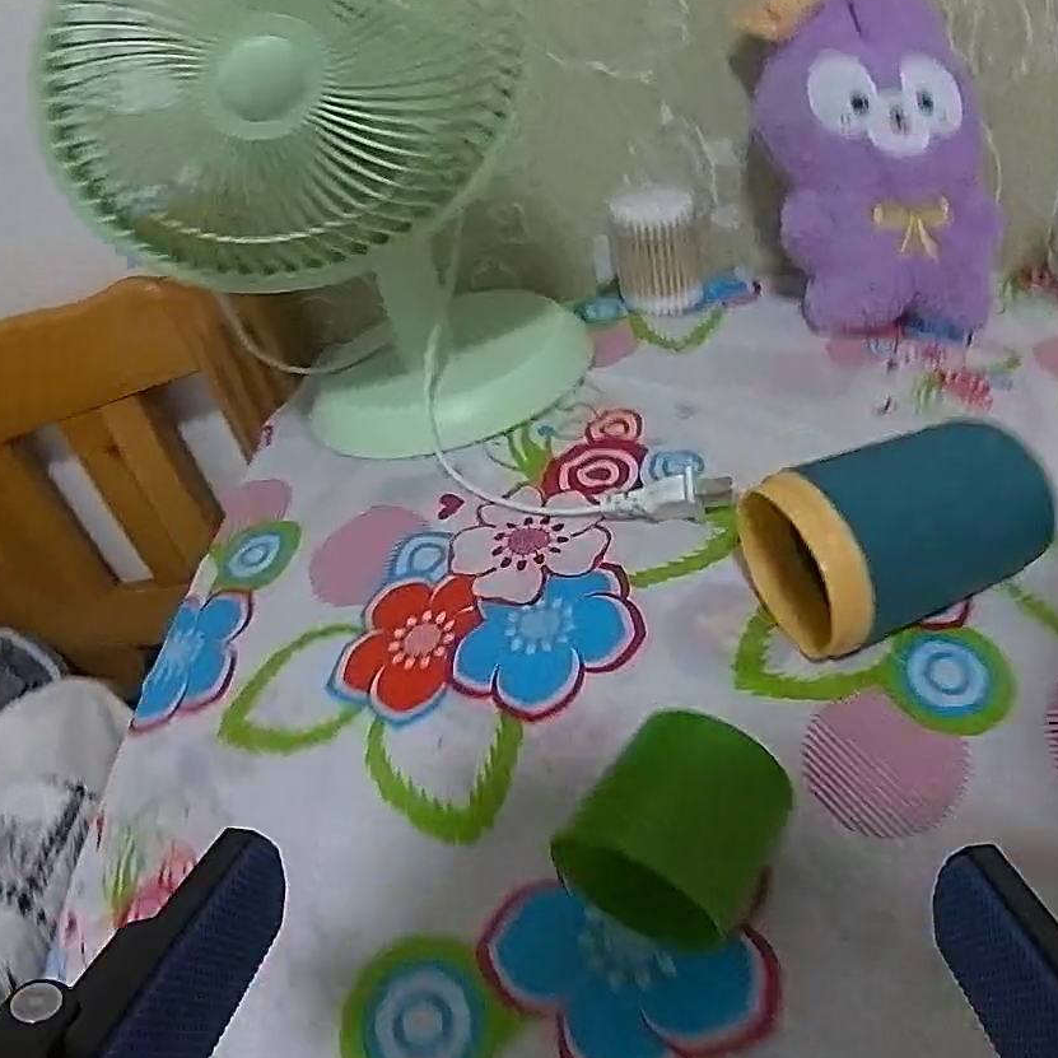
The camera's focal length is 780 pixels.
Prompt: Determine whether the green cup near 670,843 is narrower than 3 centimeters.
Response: No

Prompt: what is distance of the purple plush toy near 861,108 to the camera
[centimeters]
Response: 35.0

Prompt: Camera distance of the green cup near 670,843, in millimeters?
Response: 179

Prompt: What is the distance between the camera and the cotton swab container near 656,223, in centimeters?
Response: 42.9

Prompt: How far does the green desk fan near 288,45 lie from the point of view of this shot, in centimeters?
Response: 21.2

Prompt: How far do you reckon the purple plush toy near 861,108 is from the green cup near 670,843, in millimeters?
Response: 395

